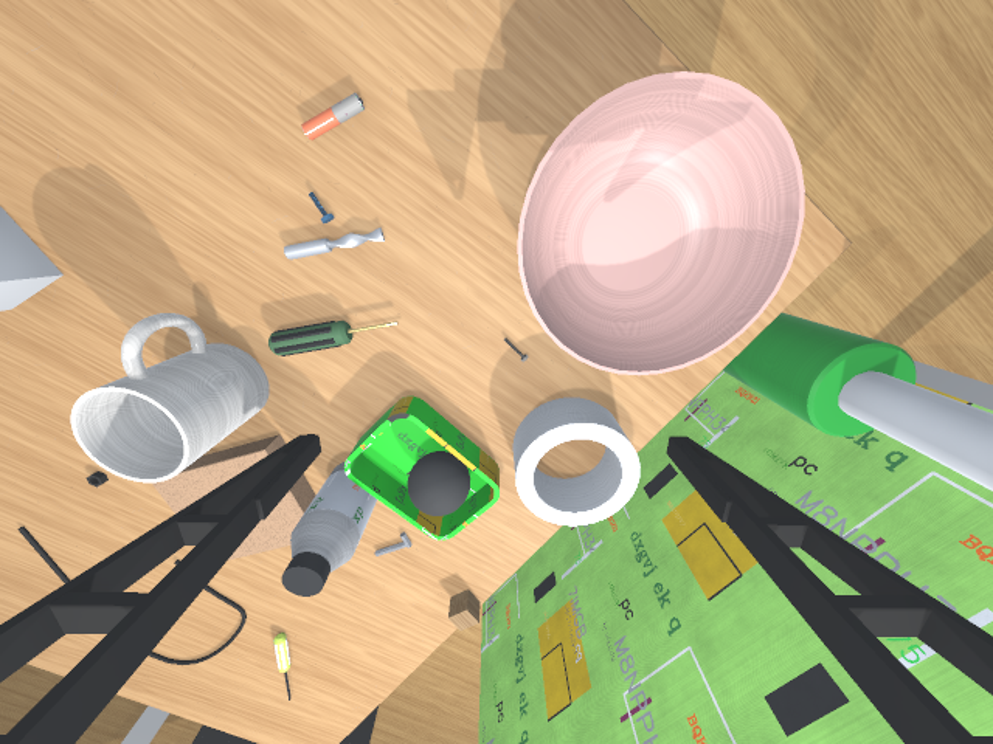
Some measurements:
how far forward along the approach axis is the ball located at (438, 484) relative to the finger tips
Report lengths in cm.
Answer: 17.7cm.
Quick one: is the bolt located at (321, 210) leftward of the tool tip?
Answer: Yes.
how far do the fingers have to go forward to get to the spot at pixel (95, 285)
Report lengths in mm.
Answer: 225mm.
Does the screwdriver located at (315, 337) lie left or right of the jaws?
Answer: Left.
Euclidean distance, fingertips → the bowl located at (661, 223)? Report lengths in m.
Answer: 0.264m.
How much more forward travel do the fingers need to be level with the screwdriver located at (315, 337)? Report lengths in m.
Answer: 0.207m.
